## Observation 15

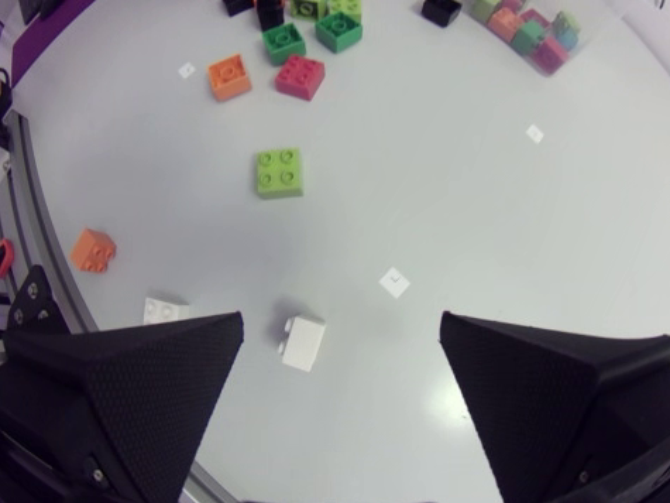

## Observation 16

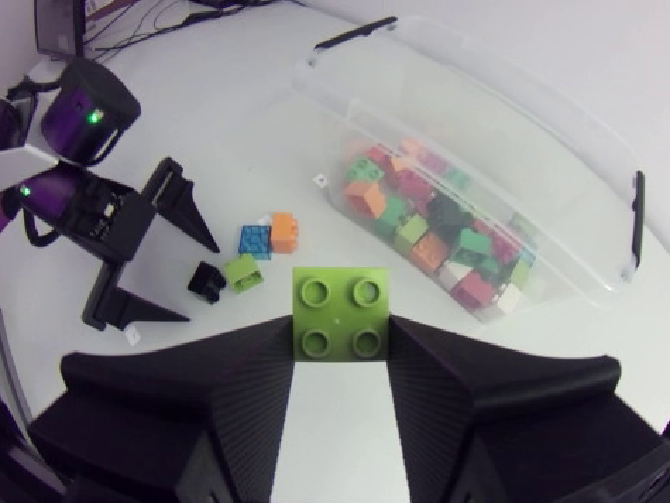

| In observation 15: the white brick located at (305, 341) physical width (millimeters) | 23 |
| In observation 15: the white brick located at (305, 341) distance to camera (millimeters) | 194 |
